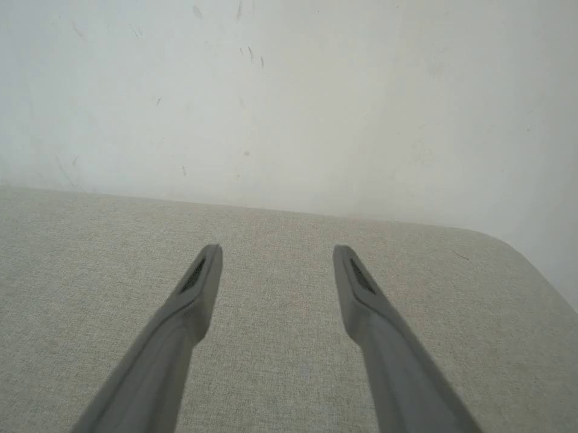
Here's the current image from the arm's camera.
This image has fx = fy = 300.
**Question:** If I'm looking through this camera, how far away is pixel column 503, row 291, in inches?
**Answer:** about 13.7 in

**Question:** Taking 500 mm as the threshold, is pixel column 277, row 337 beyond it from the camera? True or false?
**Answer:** false

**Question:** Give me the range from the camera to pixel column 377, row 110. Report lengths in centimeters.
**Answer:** about 47.8 cm

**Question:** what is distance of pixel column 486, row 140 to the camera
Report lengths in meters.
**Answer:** about 0.486 m

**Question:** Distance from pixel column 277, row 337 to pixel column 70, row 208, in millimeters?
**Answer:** about 356 mm

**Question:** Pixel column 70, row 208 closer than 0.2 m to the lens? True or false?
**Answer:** false

